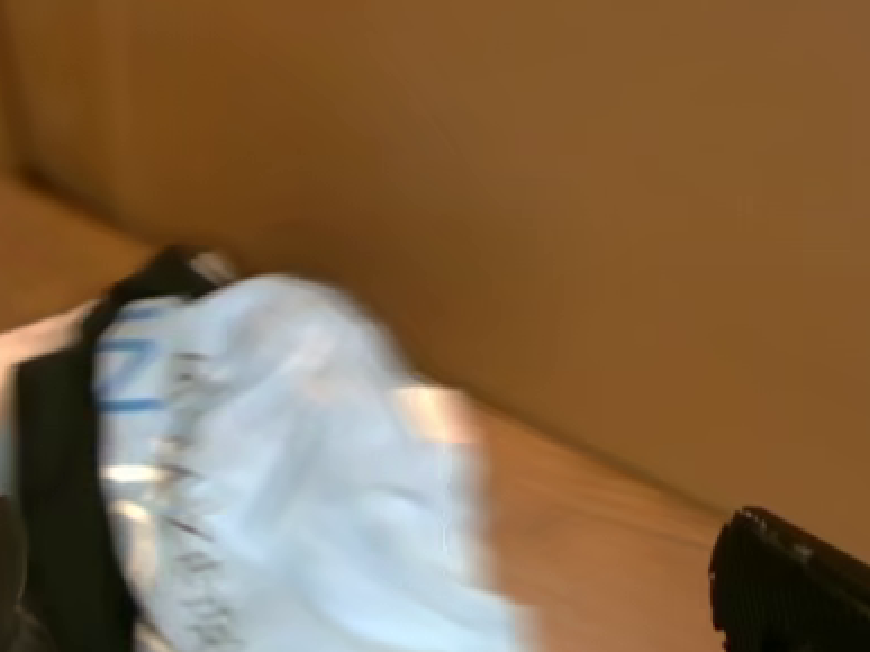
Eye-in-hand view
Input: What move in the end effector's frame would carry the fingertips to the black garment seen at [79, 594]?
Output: left: 0.121 metres / down: 0.179 metres / forward: 0.140 metres
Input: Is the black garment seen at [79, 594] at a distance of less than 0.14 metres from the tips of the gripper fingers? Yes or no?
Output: no
